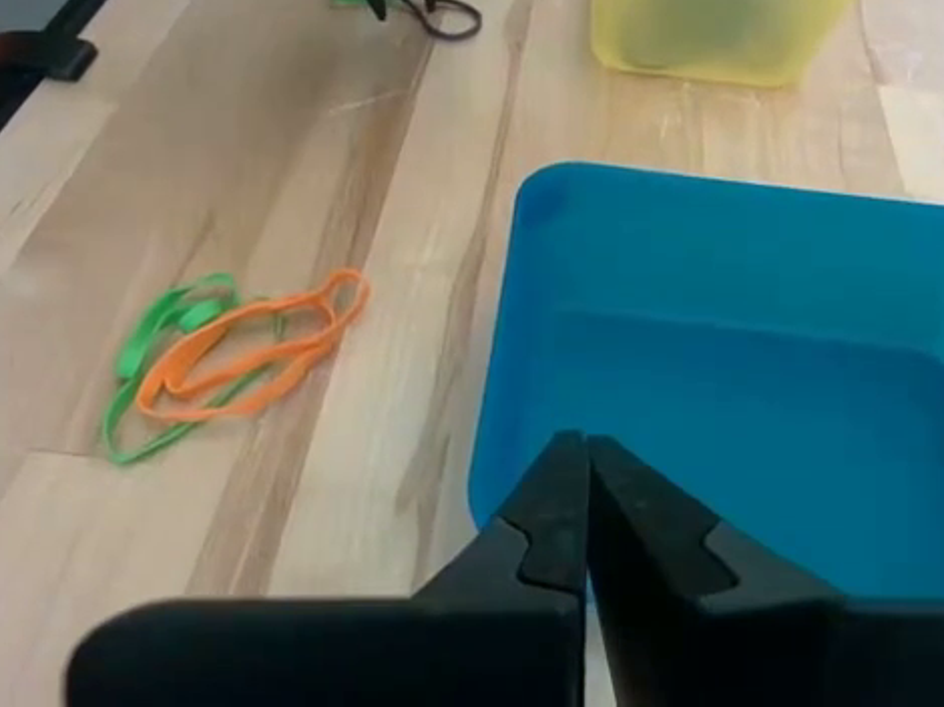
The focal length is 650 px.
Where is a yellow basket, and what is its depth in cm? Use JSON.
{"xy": [730, 33], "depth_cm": 31.4}
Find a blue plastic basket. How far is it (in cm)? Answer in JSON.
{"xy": [872, 364], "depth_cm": 25.2}
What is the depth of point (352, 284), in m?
0.261
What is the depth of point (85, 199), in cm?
27.8
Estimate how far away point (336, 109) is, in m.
0.315
